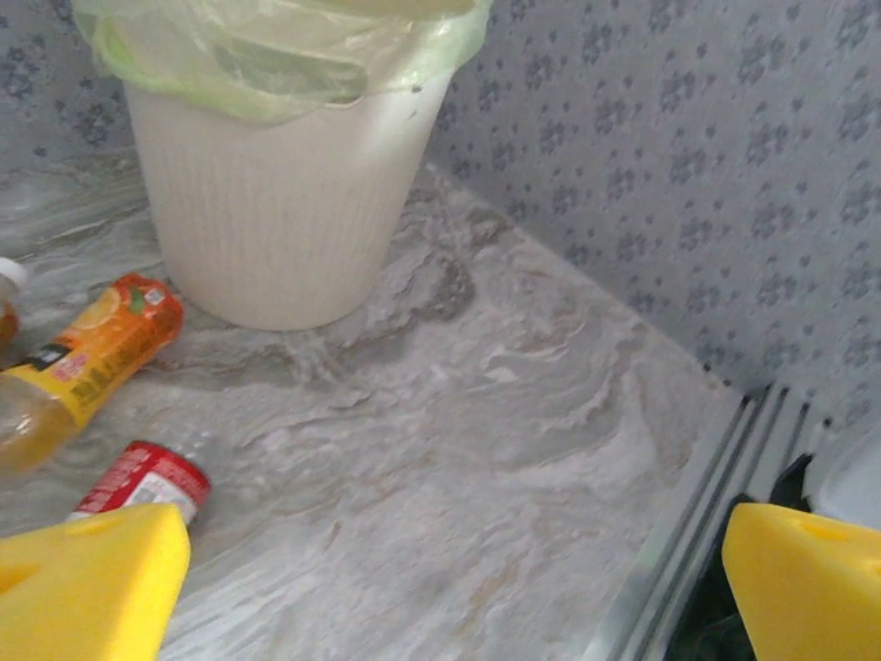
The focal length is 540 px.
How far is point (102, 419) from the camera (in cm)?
41.4
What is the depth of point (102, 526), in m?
0.080
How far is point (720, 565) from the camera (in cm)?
48.1
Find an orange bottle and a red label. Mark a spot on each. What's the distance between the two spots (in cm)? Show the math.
Orange bottle: pixel (59, 386), depth ~ 36.3 cm
Red label: pixel (147, 474), depth ~ 33.7 cm
Difference in the image plane ~ 9.2 cm
Depth difference = 36.3 - 33.7 = 2.6 cm
Total distance = sqrt(difference in the image plane**2 + depth difference**2) = sqrt(9.2**2 + 2.6**2) = 9.6 cm
